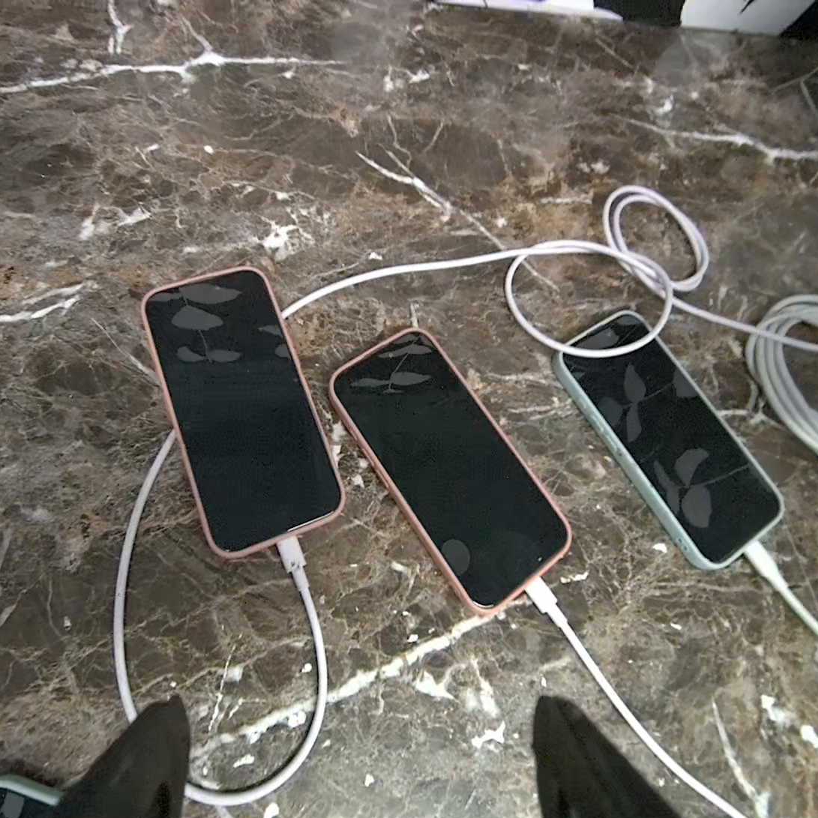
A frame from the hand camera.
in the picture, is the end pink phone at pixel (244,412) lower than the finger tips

No.

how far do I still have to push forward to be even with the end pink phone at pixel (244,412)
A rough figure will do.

18 centimeters.

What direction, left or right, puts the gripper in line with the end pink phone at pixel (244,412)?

Easy: left.

